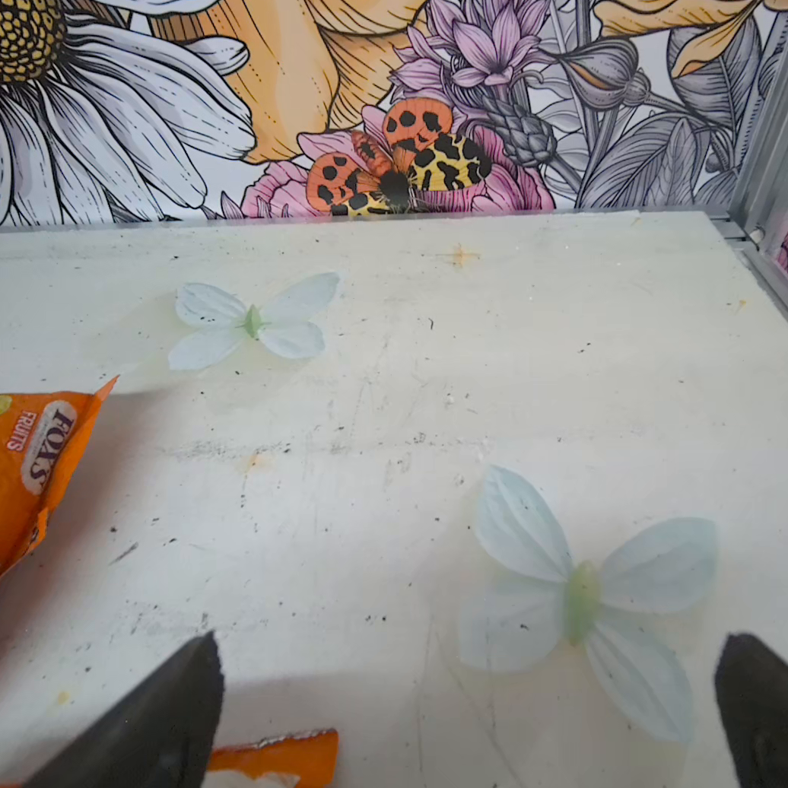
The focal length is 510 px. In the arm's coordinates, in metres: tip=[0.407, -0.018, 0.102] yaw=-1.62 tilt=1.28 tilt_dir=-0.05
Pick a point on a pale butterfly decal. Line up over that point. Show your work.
Pale butterfly decal: at (578, 604)
Where the gripper would land: (467, 782)
Error right in the picture ≈ 0.044 m
Error up in the picture ≈ 0.052 m
Picture right, in the arm's axes = (cos(yaw), sin(yaw)) = (cos(-1.62), sin(-1.62)) = (-0.049, -0.999)
Picture up, in the arm's axes = (-sin(yaw), cos(yaw)) = (0.999, -0.049)
Move = error right × picture right + error up × picture up = 0.044 × (-0.049, -0.999) + 0.052 × (0.999, -0.049) = (0.050, -0.047) m
Goal = tip + move = (0.407, -0.018) + (0.050, -0.047) = (0.457, -0.065) m
Length of the move = √(0.050² + (-0.047)²) = 0.069 m
Already lined up (within 0.02 m)? 0.069 ≥ 0.02, so no
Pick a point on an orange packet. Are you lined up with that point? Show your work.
Orange packet: at (289, 759)
Where the gripper would land: (467, 782)
Error right in the picture ≈ -0.056 m
Error up in the picture ≈ 0.005 m
Picture right, in the arm's axes = (cos(yaw), sin(yaw)) = (cos(-1.62), sin(-1.62)) = (-0.049, -0.999)
Picture up, in the arm's axes = (-sin(yaw), cos(yaw)) = (0.999, -0.049)
Move = error right × picture right + error up × picture up = -0.056 × (-0.049, -0.999) + 0.005 × (0.999, -0.049) = (0.008, 0.056) m
Goal = tip + move = (0.407, -0.018) + (0.008, 0.056) = (0.415, 0.038) m
Length of the move = √(0.008² + 0.056²) = 0.057 m
Lined up (within 0.02 m)? 0.057 ≥ 0.02, so no
